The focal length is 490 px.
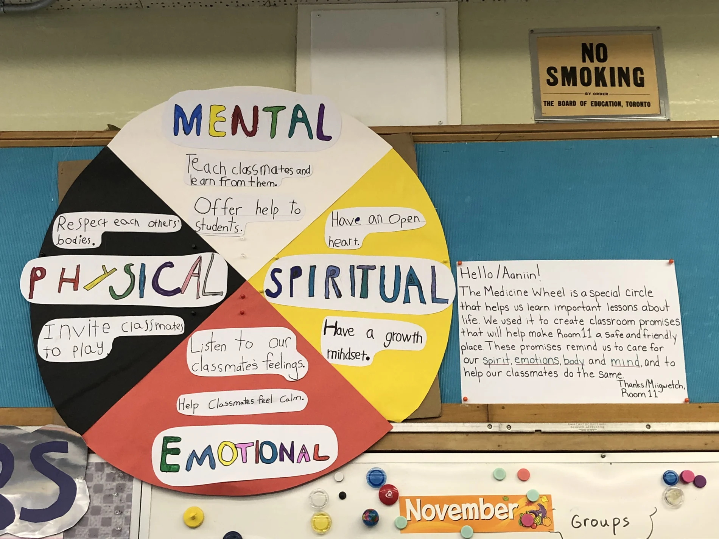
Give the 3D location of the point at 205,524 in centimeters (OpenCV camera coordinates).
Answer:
(-35, 58, 111)

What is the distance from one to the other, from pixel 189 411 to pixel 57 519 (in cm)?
38

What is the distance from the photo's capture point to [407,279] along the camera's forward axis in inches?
47.1

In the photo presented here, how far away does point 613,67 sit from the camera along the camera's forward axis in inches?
52.9

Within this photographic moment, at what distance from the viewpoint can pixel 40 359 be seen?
45.7 inches

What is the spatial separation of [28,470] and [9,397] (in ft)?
0.59

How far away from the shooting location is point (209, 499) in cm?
112

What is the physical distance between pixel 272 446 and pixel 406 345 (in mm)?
386

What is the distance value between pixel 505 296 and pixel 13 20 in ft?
5.14

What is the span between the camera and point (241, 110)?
4.17 ft

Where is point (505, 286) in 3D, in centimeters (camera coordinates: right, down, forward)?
(36, 4, 120)

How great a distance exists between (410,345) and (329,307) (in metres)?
0.21

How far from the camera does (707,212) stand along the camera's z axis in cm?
123

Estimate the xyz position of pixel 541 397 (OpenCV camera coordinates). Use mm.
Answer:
(428, 301, 1155)

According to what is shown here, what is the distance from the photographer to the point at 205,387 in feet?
3.77

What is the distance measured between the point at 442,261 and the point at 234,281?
0.51 metres

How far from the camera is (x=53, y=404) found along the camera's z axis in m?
1.16

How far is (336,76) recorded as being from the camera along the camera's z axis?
1342 mm
